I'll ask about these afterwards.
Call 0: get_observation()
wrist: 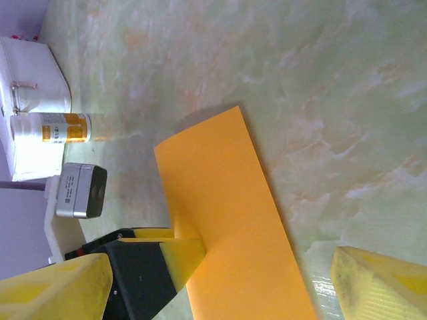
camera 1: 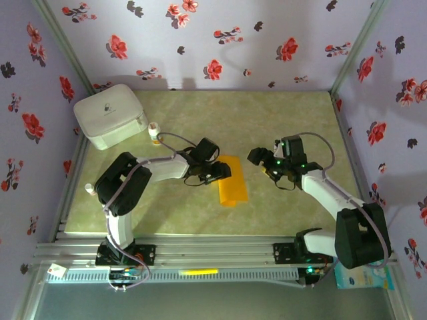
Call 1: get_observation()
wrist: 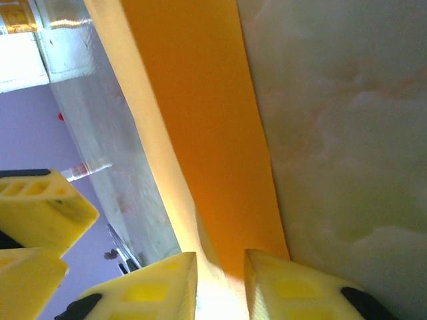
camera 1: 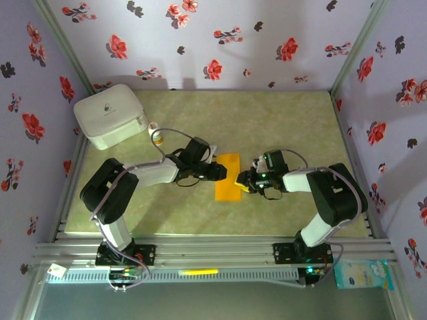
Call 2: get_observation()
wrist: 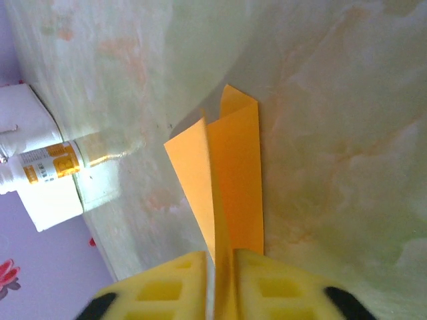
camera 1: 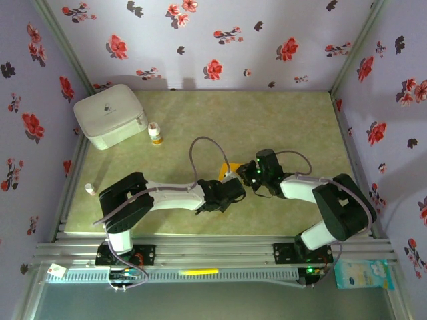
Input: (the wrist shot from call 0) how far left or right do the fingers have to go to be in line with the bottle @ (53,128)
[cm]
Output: Looks like 25.5 cm left.
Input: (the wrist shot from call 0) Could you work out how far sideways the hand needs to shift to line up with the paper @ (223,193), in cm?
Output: I'd say 0.5 cm right.
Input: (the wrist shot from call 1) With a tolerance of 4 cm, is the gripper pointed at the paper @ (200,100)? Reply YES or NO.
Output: NO
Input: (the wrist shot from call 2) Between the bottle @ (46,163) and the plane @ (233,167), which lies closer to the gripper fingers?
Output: The plane is the nearer one.
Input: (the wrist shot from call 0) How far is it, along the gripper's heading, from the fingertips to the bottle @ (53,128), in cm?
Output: It's 31.8 cm.
